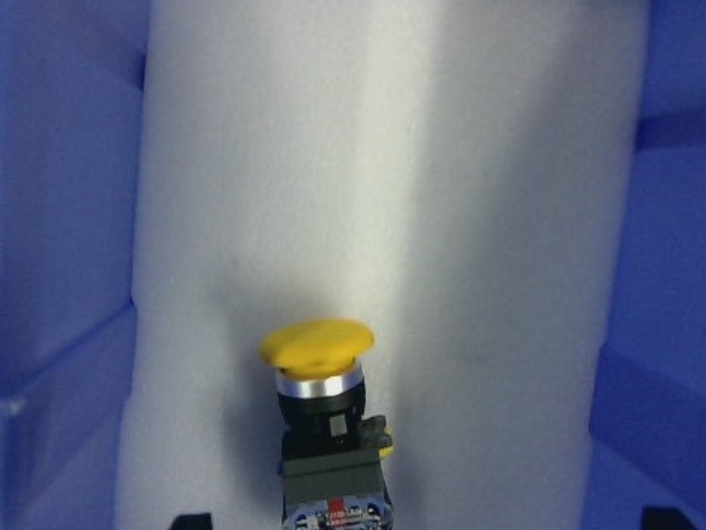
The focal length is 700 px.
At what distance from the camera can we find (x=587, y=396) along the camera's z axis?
0.867 ft

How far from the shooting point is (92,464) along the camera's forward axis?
0.711 ft

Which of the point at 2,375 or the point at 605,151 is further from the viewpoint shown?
the point at 605,151

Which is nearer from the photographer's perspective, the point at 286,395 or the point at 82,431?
the point at 82,431

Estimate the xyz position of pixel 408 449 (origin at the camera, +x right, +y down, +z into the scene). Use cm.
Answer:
(2.1, 7.0, 26.2)

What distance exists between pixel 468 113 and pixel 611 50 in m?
0.057

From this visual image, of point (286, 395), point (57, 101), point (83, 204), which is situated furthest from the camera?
point (286, 395)

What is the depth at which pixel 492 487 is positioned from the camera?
26.6cm

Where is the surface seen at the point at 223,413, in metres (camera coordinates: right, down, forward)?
(-0.047, 0.054, 0.255)

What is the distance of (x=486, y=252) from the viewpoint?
255 mm

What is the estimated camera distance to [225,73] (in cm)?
24.1

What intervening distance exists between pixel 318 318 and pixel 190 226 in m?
0.055

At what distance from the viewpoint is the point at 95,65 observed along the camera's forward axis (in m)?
0.185

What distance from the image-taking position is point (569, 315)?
0.853 ft

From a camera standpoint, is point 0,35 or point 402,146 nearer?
point 0,35

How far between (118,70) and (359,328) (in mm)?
111

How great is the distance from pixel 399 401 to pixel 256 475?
5.9cm

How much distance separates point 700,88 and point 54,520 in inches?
8.94

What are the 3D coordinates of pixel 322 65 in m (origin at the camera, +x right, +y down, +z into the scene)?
(-0.010, -0.069, 0.243)

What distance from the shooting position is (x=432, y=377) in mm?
259

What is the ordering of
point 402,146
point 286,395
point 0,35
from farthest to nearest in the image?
1. point 402,146
2. point 286,395
3. point 0,35

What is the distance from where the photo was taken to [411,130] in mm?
248

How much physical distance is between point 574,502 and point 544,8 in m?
0.185
